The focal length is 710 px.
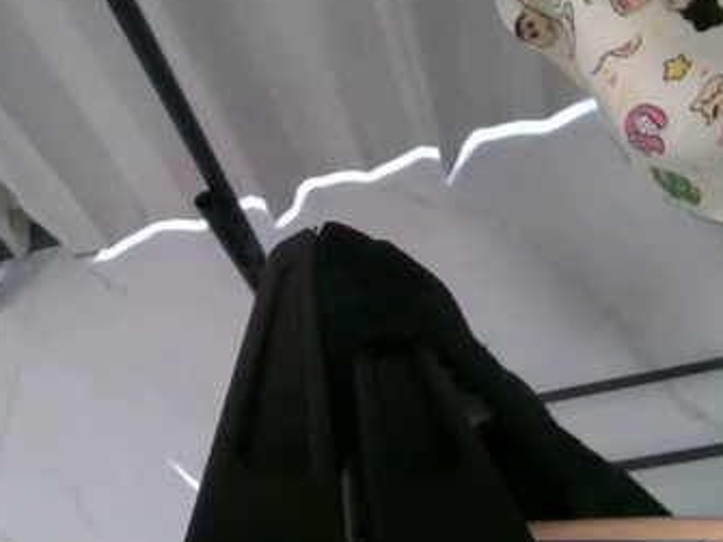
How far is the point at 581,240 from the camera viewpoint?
1444 mm

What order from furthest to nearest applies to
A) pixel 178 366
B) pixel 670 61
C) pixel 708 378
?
pixel 178 366 → pixel 708 378 → pixel 670 61

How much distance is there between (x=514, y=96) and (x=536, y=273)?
42.2 cm

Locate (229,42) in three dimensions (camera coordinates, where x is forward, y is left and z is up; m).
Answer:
(1.386, 0.267, 0.460)

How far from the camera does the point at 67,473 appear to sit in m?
1.39

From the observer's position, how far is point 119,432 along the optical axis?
1415 millimetres

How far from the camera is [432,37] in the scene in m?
1.44

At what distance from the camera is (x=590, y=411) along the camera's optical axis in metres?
1.25

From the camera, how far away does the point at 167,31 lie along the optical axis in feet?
4.38

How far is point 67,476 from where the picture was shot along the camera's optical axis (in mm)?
1382

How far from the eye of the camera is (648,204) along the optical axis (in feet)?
4.75

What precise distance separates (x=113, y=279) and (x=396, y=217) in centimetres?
69.7

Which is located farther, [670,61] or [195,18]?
[195,18]

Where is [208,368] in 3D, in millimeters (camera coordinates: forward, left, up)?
(1453, 327, -209)

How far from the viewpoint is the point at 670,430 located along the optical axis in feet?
3.94

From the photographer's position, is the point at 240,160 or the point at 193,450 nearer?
the point at 193,450

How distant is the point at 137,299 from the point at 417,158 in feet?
2.42

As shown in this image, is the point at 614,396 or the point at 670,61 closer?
the point at 670,61

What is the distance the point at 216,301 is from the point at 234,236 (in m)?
0.85

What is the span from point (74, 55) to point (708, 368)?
1.29m

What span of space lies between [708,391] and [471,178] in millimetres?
632

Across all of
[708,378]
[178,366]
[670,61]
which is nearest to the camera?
[670,61]

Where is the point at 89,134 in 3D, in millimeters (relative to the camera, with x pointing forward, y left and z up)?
(1504, 612, 305)
